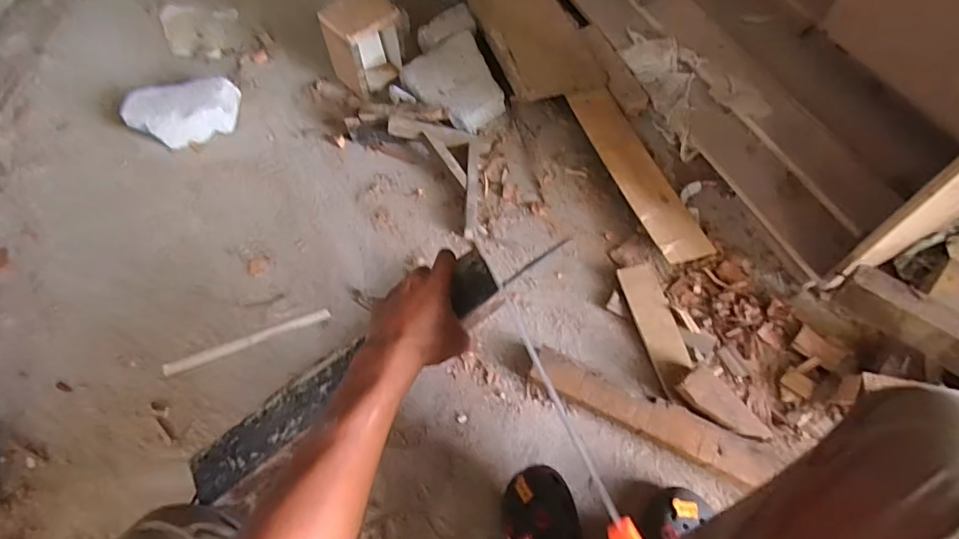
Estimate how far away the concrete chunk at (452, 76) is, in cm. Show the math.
Endpoints: (434, 47), (484, 128)
Actual size: about 19.9 cm
Size in pixels = sqrt((484 - 434)^2 + (128 - 47)^2) = 95 px
Focal length: about 510 px
Depth = focal length * actual size / size in pixels = 510 * 19.9 / 95 = 106.8 cm
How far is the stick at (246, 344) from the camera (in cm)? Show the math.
Endpoints: (162, 372), (330, 313)
Actual size: about 29.8 cm
Size in pixels = sqrt((330 - 162)^2 + (372 - 313)^2) = 178 px
Depth = focal length * actual size / size in pixels = 510 * 29.8 / 178 = 85.4 cm
